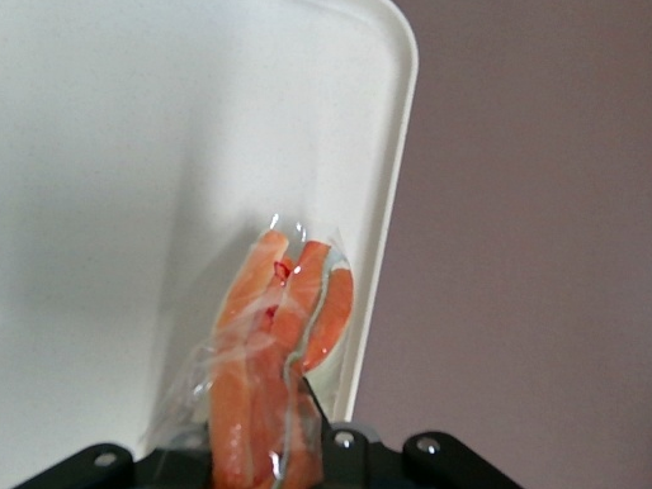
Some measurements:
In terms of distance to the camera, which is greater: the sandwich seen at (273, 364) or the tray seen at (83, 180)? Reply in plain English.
Out of the sandwich seen at (273, 364) and the tray seen at (83, 180), the one further from the camera is the tray.

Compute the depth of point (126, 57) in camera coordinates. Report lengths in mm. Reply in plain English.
The depth of point (126, 57) is 207 mm.

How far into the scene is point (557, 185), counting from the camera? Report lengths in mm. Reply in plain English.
Point (557, 185) appears at a camera distance of 276 mm.

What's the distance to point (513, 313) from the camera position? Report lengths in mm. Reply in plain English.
From the viewpoint of this photo, point (513, 313) is 269 mm away.

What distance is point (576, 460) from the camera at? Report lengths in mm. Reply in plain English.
Looking through the camera, point (576, 460) is about 284 mm away.

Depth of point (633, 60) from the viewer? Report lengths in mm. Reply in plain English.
The distance from the camera to point (633, 60) is 291 mm.

